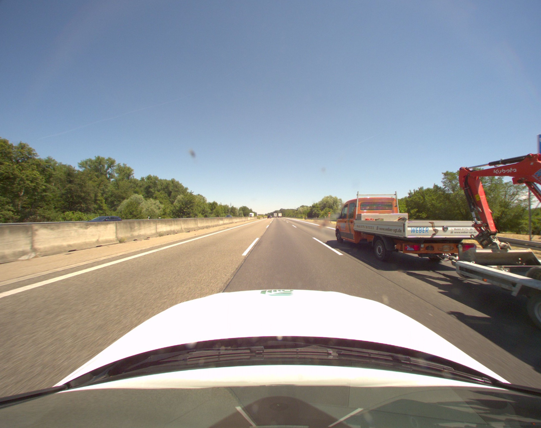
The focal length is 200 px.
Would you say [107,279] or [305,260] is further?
[305,260]

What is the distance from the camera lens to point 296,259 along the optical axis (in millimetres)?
6765

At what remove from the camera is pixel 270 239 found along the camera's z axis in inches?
479

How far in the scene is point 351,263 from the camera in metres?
6.26

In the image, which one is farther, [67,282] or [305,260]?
[305,260]

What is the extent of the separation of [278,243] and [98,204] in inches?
3709

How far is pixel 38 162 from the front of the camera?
49.5 metres

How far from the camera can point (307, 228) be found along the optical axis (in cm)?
2150

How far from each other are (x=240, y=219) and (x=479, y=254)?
144ft

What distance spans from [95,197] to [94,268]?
307ft

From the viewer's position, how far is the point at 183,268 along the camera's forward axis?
573cm

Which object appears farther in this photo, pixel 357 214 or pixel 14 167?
pixel 14 167

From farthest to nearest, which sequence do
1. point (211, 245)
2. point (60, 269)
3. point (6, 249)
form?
point (211, 245), point (6, 249), point (60, 269)

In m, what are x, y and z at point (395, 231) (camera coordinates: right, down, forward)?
(3.44, 0.52, 5.73)

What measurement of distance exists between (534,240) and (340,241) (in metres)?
7.74

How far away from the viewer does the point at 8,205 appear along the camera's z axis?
46460 millimetres

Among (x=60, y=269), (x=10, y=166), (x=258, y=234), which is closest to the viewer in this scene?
(x=60, y=269)

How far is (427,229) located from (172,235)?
15497mm

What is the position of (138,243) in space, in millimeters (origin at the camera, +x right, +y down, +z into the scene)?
(-7232, 1619, 10790)

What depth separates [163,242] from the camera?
37.5 feet

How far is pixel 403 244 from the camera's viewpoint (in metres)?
5.51

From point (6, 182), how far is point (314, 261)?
3009 inches

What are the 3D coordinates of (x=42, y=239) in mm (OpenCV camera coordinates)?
(-8576, 963, 7496)
